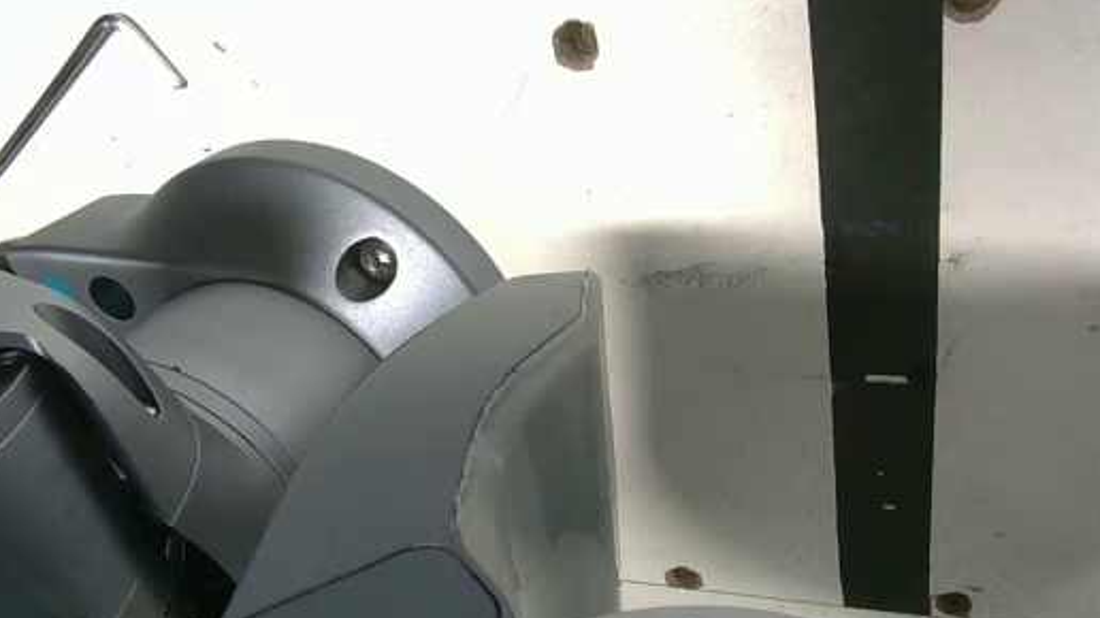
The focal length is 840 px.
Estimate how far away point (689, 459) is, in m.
0.193
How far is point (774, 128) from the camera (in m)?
0.145
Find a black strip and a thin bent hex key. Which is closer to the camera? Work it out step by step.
Black strip: pixel (885, 271), depth ≈ 15.3 cm
Thin bent hex key: pixel (37, 118), depth ≈ 19.5 cm
Comparison: 15.3 < 19.5
Answer: black strip
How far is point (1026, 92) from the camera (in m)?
0.130
